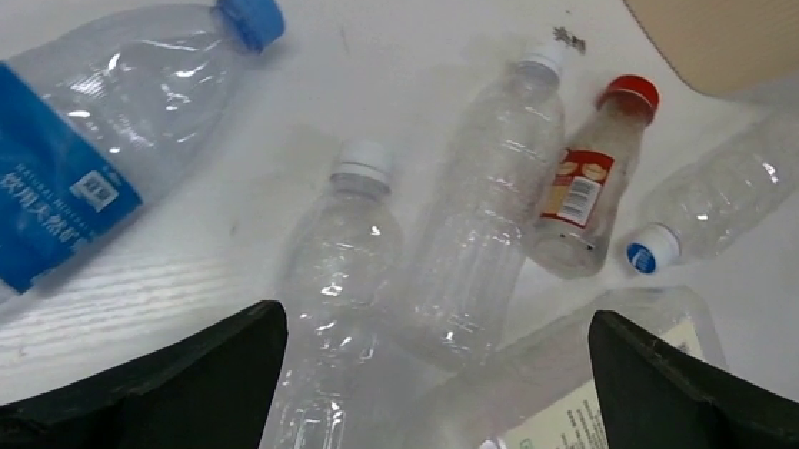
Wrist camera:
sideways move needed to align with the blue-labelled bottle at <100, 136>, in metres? My estimate is 0.156 metres left.
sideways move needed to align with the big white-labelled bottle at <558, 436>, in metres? My estimate is 0.056 metres right.
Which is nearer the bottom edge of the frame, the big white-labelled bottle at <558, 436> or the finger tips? The big white-labelled bottle at <558, 436> is closer to the bottom edge than the finger tips.
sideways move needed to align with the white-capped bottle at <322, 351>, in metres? My estimate is 0.070 metres left.
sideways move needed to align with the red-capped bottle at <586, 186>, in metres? My estimate is 0.084 metres right.
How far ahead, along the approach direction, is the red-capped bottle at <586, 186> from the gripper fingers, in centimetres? It's 17.1 centimetres.
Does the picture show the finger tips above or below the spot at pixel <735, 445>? The finger tips appear above the spot at pixel <735, 445> in the picture.
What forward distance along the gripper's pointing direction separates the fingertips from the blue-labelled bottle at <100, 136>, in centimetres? Close to 11.7 centimetres.
